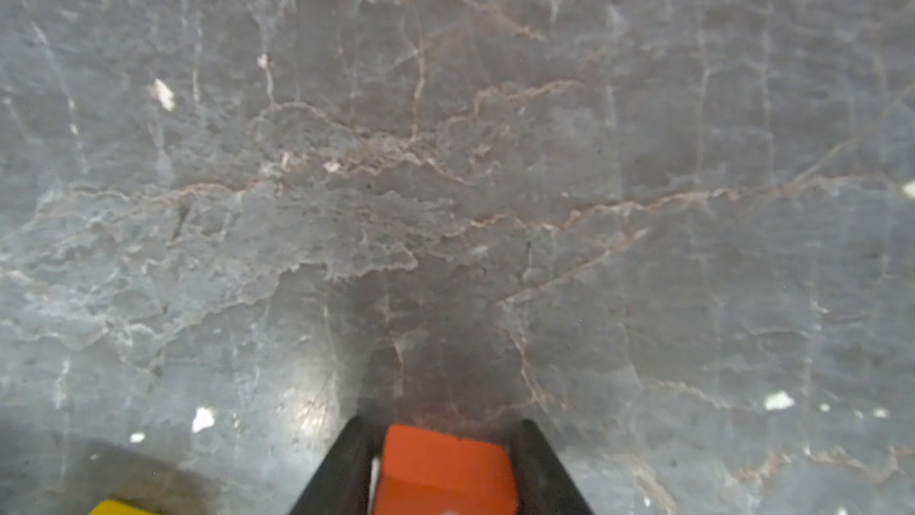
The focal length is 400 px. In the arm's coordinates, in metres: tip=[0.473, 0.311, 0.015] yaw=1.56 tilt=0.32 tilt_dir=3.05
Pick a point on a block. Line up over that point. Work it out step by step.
Block: at (444, 493)
Going straight down, the gripper lands at: (449, 436)
Error right in the picture: about -0.002 m
Error up in the picture: about -0.001 m
Picture right, in the arm's axes = (cos(yaw), sin(yaw)) = (cos(1.56), sin(1.56)) = (0.011, 1.000)
Picture up, in the arm's axes = (-sin(yaw), cos(yaw)) = (-1.000, 0.011)
Move = error right * picture right + error up * picture up = -0.002 * (0.011, 1.000) + (-0.001) * (-1.000, 0.011) = (0.001, -0.002) m
Target = tip + move = (0.473, 0.311) + (0.001, -0.002) = (0.474, 0.309) m
Distance to move = sqrt(0.001^2 + (-0.002)^2) = 0.002 m
Lined up to begin with (within 0.02 m)? 0.002 < 0.02, so yes
